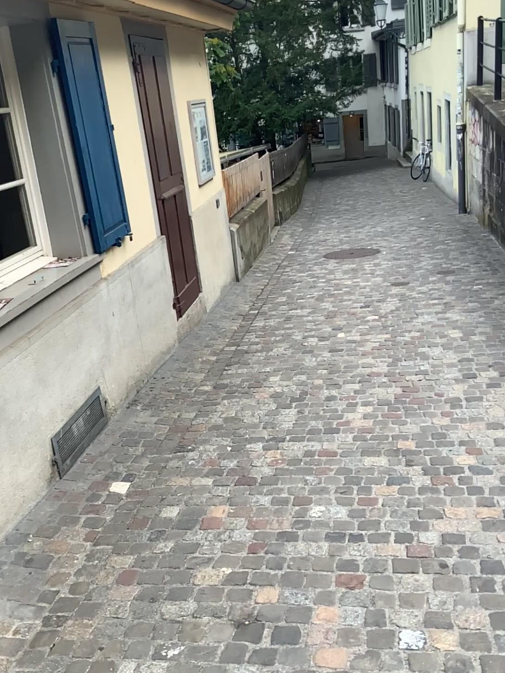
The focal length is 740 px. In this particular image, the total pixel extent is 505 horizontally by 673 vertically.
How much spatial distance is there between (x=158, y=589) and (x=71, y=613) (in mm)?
313

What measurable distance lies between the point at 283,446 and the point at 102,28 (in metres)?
2.86

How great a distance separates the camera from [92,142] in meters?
4.44

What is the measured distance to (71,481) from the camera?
3.63 metres

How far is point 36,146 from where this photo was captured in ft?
13.1

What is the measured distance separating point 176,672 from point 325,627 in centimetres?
49

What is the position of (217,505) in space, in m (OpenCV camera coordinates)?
(-0.15, 0.75, 3.27)

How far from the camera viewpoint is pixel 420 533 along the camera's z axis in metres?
2.86

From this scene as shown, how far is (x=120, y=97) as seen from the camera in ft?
16.2

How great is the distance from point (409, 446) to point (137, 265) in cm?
230

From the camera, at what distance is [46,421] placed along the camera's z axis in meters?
3.56

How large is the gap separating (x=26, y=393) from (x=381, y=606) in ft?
6.03

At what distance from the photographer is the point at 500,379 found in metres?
4.35

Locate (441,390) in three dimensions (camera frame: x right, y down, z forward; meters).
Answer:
(1.10, 0.32, 4.31)

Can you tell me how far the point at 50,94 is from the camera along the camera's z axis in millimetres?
3974

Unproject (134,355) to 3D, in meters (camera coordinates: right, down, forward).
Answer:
(-0.77, 0.13, 4.82)

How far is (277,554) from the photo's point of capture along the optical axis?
2.83 m

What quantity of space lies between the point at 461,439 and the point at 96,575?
1.88 metres
